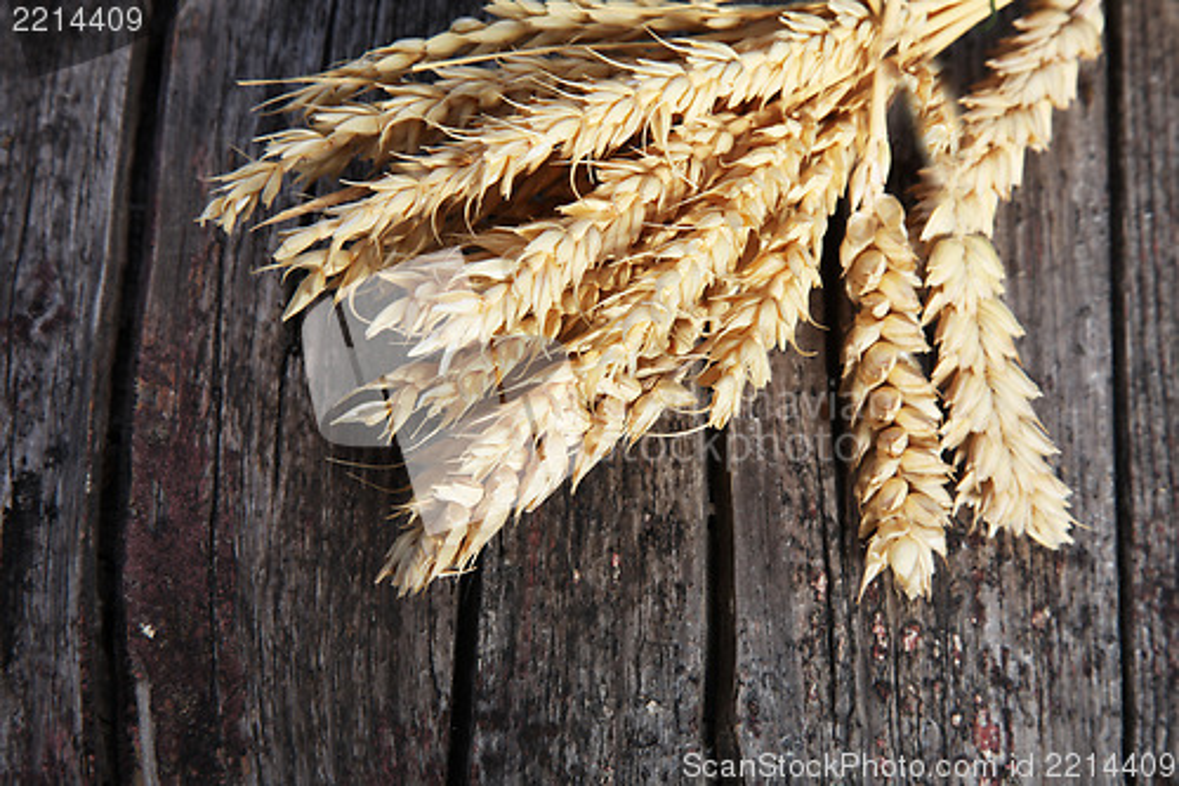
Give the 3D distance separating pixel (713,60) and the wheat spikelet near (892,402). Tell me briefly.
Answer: The wheat spikelet near (892,402) lies at a distance from pixel (713,60) of about 78 mm.
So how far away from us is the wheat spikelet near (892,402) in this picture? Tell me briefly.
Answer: In this image, the depth of the wheat spikelet near (892,402) is roughly 225 mm.
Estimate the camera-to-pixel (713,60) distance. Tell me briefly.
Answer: Pixel (713,60) has a depth from the camera of 209 mm.
